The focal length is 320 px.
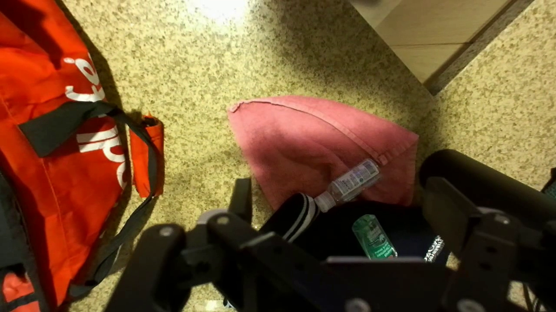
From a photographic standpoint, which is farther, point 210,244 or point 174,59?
point 174,59

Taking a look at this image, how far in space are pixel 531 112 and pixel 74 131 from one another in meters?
0.589

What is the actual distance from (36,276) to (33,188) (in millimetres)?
125

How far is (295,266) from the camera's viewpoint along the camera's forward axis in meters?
0.085

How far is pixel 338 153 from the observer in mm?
449

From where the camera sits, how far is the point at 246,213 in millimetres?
128

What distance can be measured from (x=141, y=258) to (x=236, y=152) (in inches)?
13.94

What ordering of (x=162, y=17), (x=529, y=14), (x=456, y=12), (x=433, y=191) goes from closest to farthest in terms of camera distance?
1. (x=433, y=191)
2. (x=162, y=17)
3. (x=529, y=14)
4. (x=456, y=12)

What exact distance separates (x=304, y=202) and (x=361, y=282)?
0.357m

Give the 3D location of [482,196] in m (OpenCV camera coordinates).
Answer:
(0.224, 0.044, 0.352)

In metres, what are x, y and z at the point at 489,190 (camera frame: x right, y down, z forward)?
(0.231, 0.037, 0.351)

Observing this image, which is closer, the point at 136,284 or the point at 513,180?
the point at 136,284

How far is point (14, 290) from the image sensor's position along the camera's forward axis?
38.5cm

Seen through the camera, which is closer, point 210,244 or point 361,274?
point 361,274

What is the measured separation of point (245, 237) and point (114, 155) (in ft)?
1.174

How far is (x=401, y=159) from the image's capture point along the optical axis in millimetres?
458

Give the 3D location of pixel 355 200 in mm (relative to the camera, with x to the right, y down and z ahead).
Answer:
(109, 64, 458)

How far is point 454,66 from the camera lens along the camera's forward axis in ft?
1.478

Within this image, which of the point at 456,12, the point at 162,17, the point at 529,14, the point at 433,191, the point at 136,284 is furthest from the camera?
the point at 456,12

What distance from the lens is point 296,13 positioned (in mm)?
397

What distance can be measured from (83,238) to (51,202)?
71 mm

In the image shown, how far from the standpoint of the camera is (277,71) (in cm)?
41.6

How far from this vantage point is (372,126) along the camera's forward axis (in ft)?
1.445
